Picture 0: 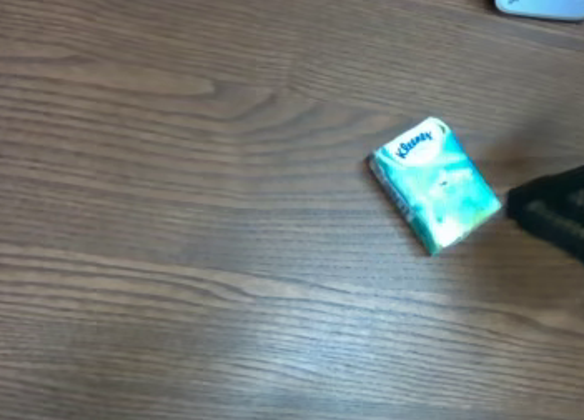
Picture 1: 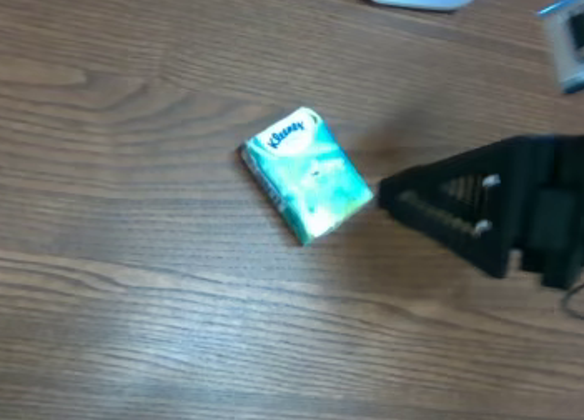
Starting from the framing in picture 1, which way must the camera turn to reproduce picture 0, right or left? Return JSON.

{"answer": "left"}

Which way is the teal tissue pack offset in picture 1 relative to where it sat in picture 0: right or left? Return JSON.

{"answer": "left"}

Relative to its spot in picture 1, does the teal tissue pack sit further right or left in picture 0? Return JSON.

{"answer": "right"}

